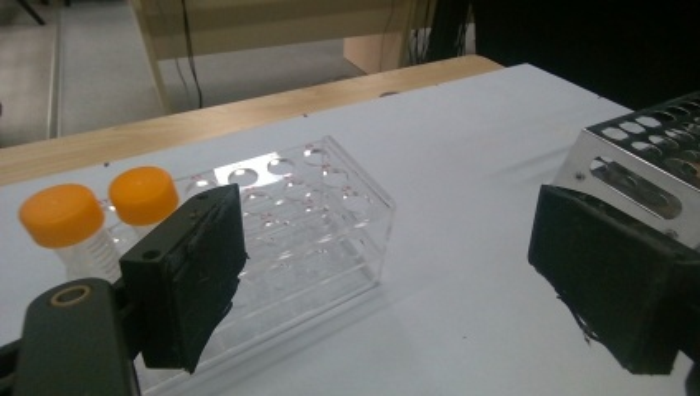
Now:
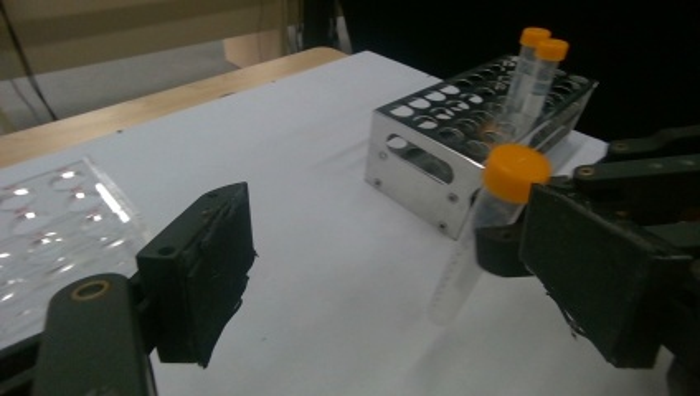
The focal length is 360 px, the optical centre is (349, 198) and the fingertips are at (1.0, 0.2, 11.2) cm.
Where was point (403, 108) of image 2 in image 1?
[615, 130]
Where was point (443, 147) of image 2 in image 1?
[675, 179]
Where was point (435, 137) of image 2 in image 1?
[663, 167]
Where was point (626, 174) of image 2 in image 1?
out of view
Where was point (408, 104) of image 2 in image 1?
[620, 127]
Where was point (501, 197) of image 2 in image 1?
out of view
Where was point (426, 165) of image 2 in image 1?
[639, 195]
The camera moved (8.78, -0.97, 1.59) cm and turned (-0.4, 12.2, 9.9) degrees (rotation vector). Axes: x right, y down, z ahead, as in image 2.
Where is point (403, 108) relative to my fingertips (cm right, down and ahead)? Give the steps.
Same point in image 1: (615, 130)
Lens distortion: small
Corrected for the turn = (615, 130) rotated by (0.4, -12.2, -9.9) degrees = (499, 102)
Shift in x = 499 - 403 = 96 px
Pixels from centre = 499 - 349 = 150 px
Depth = (focal length * move right - pixels from centre * move ahead) / shift = (360 * 8.78 - 150 * 1.59) / 96 = (3160.8 - 238.5) / 96 = 2922.3 / 96 = 30.4 cm
Right of the camera = (x - centre x) * depth / focal length = (403 - 349) * 30.4 / 360 = 4.6 cm
Down from the camera = (y - centre y) * depth / focal length = (108 - 198) * 30.4 / 360 = -7.6 cm
Offset = (right, down, depth) - fingertips = (4.6, -7.6, 30.4) - (1.0, 0.2, 11.2) = (3.6, -7.8, 19.2) cm
Between the fingers? no
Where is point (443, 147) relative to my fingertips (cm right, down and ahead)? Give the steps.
Same point in image 1: (675, 179)
Lens distortion: small
Corrected for the turn = (675, 179) rotated by (0.4, -12.2, -9.9) degrees = (550, 138)
Shift in x = 550 - 443 = 107 px
Pixels from centre = 550 - 349 = 201 px
Depth = (focal length * move right - pixels from centre * move ahead) / shift = (360 * 8.78 - 201 * 1.59) / 107 = (3160.8 - 319.59) / 107 = 2841.21 / 107 = 26.6 cm
Right of the camera = (x - centre x) * depth / focal length = (443 - 349) * 26.6 / 360 = 6.9 cm
Down from the camera = (y - centre y) * depth / focal length = (147 - 198) * 26.6 / 360 = -3.8 cm
Offset = (right, down, depth) - fingertips = (6.9, -3.8, 26.6) - (1.0, 0.2, 11.2) = (5.9, -4.0, 15.4) cm
Between the fingers? no
